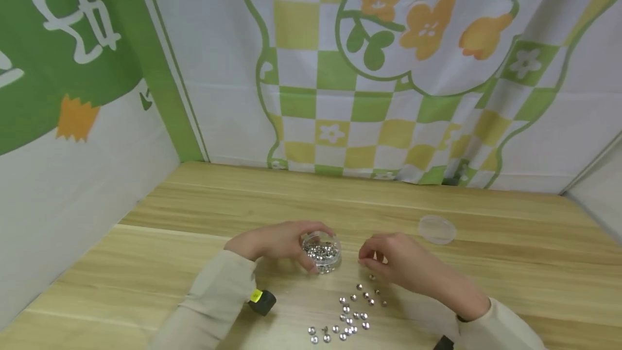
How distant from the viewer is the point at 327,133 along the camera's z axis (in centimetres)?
51.9

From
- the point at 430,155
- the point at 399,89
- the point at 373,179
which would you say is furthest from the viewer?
the point at 373,179

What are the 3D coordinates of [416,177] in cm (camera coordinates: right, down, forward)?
(24.5, 0.8, 59.9)

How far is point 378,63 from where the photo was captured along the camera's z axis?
0.414 metres

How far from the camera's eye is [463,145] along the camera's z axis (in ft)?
1.902

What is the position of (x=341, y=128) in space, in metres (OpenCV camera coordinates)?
(0.049, -0.109, 0.508)

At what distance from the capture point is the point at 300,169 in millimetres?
619

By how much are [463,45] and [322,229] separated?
0.415 m

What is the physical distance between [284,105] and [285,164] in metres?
0.184

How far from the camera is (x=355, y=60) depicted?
1.363ft

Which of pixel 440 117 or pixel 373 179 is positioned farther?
pixel 373 179

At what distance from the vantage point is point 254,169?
2.063 ft

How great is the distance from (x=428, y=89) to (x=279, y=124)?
0.998ft

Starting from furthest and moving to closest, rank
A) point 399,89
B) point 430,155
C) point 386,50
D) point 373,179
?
point 373,179
point 430,155
point 399,89
point 386,50

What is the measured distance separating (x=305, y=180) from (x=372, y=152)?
17.9cm

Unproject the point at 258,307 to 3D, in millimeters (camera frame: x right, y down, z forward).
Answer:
(-80, 196, 317)

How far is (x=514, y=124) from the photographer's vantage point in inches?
18.72

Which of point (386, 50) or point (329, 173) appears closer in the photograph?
point (386, 50)

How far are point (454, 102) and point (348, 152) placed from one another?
0.783 feet

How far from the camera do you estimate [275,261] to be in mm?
421

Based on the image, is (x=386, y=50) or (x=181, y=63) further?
(x=181, y=63)

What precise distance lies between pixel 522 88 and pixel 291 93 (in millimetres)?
433

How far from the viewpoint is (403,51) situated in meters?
0.403
